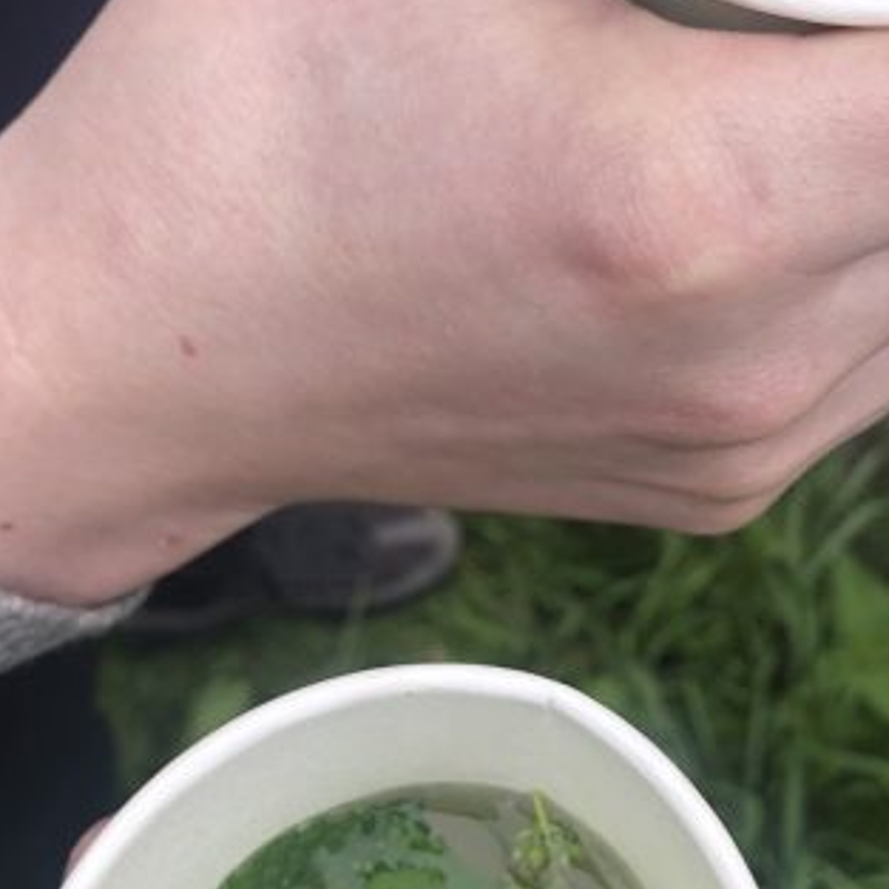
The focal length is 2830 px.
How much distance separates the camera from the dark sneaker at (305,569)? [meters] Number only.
0.962
